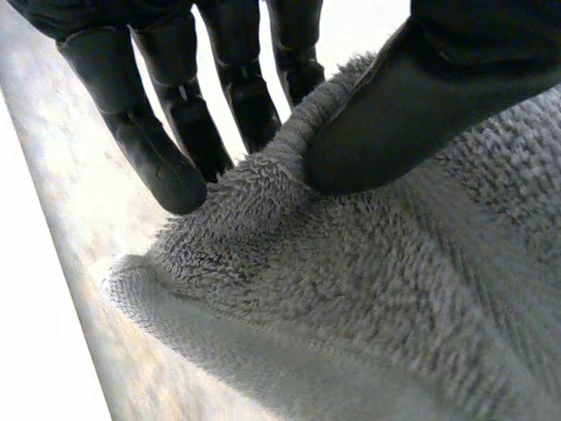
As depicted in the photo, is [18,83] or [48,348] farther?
[18,83]

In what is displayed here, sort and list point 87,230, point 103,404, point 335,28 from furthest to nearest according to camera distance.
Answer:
point 335,28 > point 87,230 > point 103,404

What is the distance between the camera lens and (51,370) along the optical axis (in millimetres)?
514

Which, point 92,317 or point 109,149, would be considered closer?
point 92,317

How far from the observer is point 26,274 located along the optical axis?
56.8 centimetres

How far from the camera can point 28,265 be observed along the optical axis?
575 millimetres

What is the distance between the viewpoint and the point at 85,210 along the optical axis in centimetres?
61.6

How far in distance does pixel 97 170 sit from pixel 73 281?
0.676 ft

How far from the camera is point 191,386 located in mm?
497

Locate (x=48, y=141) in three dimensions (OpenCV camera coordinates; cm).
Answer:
(-46.2, -14.3, 67.7)

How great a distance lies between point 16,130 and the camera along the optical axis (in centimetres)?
69.0

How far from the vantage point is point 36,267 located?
575 millimetres

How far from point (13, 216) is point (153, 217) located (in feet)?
0.837

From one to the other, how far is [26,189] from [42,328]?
0.264 metres

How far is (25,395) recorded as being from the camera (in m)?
0.499

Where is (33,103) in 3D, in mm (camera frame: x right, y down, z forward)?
(-518, -229, 713)

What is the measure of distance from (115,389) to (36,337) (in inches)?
6.04
